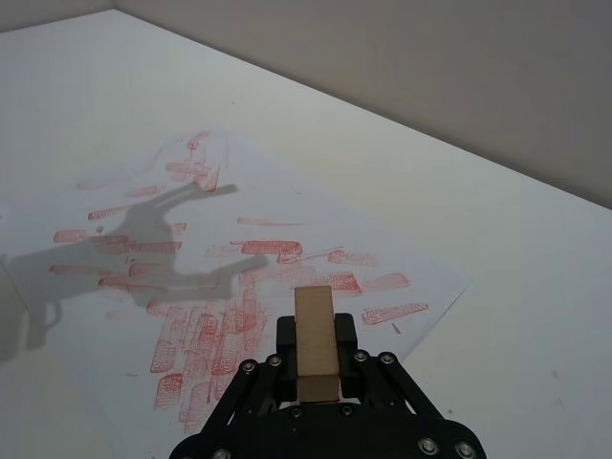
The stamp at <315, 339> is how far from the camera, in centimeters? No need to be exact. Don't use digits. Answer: fifteen centimetres
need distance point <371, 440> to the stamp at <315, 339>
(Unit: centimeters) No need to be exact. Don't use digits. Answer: six centimetres
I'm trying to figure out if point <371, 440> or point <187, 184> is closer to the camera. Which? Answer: point <371, 440>
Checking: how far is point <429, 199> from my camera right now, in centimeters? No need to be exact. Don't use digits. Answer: twenty-nine centimetres
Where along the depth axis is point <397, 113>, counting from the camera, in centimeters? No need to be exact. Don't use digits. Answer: thirty-seven centimetres
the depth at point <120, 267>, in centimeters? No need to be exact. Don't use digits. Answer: twenty-five centimetres
